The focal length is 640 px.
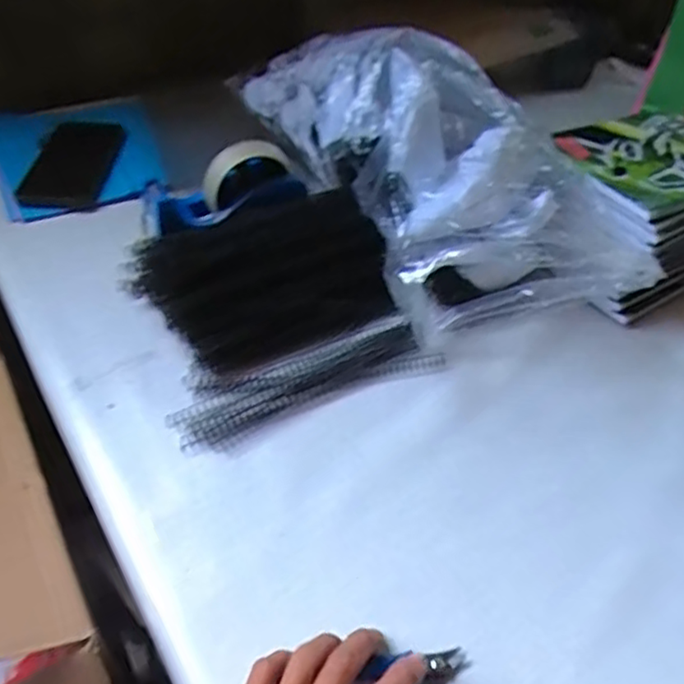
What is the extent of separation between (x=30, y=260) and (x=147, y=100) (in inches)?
13.22

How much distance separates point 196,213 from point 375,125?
189 mm

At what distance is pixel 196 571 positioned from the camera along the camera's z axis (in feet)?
1.392

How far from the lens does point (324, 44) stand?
694 mm

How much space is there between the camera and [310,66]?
0.711 m

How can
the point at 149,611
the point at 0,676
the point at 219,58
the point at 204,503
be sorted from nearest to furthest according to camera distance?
1. the point at 149,611
2. the point at 204,503
3. the point at 0,676
4. the point at 219,58

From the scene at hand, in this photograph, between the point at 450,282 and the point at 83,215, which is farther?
the point at 83,215

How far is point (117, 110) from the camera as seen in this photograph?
0.845 metres

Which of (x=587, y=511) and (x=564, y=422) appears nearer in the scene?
(x=587, y=511)

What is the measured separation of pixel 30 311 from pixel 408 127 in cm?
39.2

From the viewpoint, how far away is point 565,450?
20.49 inches

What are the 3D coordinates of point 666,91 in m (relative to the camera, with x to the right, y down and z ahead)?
(0.388, -0.299, 0.771)

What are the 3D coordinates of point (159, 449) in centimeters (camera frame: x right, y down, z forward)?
(-13.7, 8.1, 48.4)

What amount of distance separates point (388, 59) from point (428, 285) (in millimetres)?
218

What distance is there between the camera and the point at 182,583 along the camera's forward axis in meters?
0.418

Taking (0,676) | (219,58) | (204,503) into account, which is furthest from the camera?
(219,58)

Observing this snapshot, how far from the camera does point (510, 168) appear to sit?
54.6 cm

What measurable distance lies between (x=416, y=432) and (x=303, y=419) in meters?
0.091

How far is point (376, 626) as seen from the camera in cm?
40.7

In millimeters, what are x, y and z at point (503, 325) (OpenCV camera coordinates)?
(151, -16, 604)

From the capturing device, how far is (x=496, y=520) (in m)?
0.463

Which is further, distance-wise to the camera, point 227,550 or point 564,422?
point 564,422

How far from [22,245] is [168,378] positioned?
27.0cm
